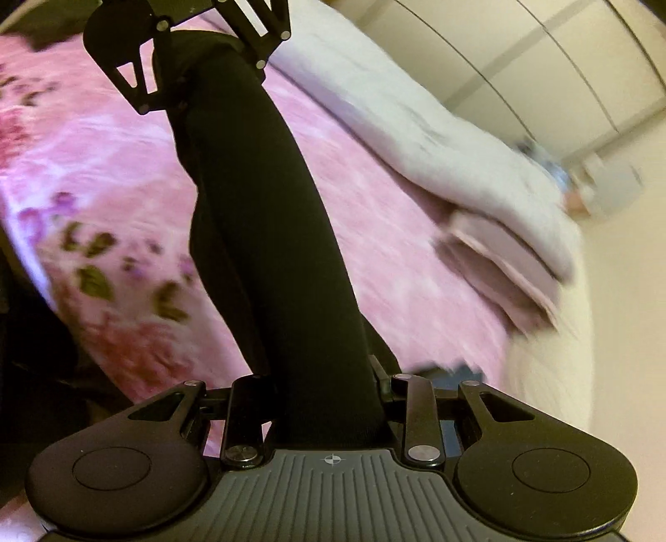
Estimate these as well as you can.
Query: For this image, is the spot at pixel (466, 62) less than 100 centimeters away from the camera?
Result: no
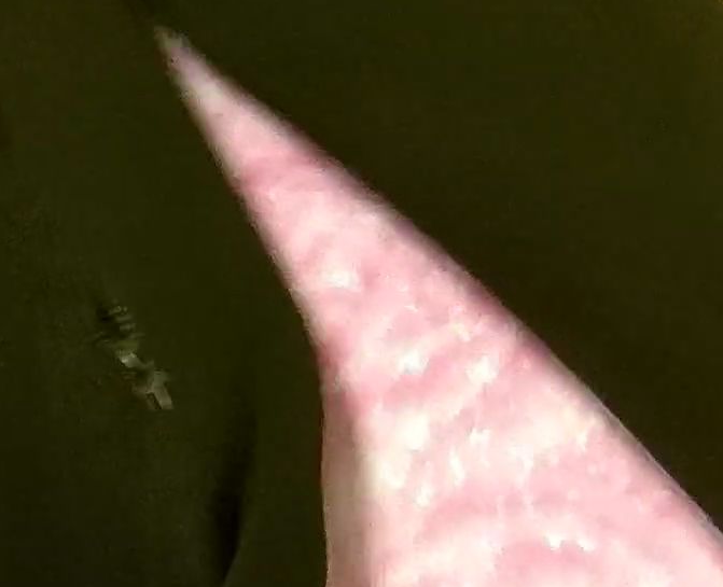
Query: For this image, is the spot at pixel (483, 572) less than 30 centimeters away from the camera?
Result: yes
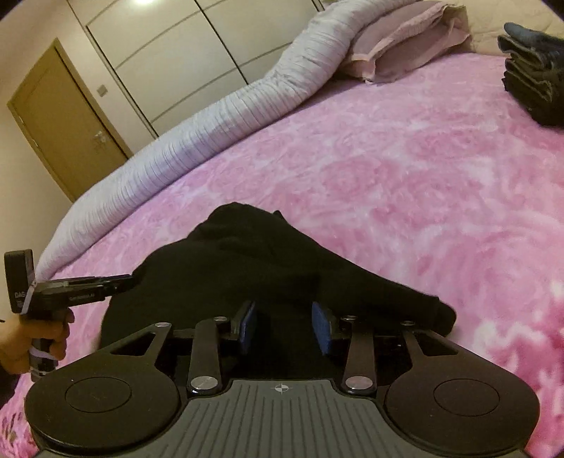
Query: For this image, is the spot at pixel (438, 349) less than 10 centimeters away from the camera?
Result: yes
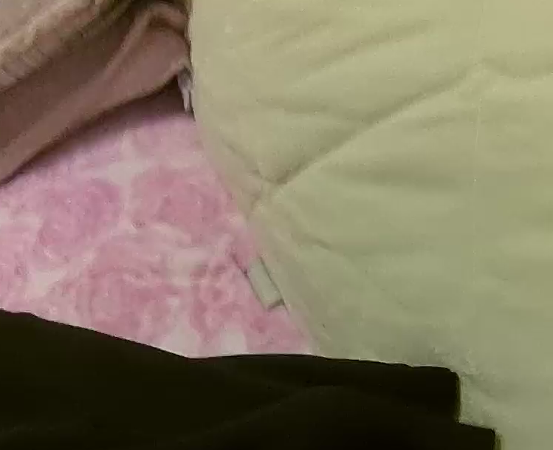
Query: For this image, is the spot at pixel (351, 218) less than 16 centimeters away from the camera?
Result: no
